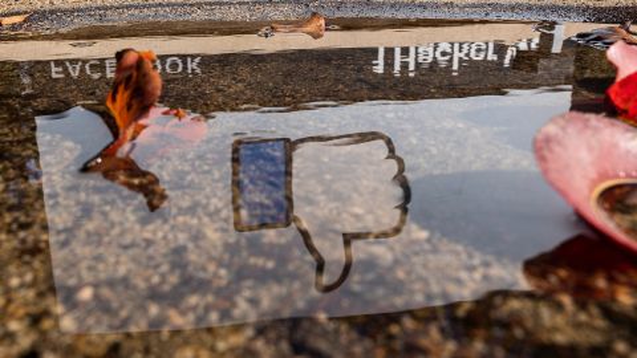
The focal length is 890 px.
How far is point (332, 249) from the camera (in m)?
0.372
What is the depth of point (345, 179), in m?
0.425
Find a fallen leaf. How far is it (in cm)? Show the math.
Pixel: (299, 27)
Endpoints: (258, 33), (324, 24)
Size in the image = sqrt((324 - 258)^2 + (33 - 24)^2) = 67 px
Actual size: about 6.0 cm
Depth = focal length * actual size / size in the image = 890 * 6.0 / 67 = 79.7 cm
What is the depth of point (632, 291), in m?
0.343
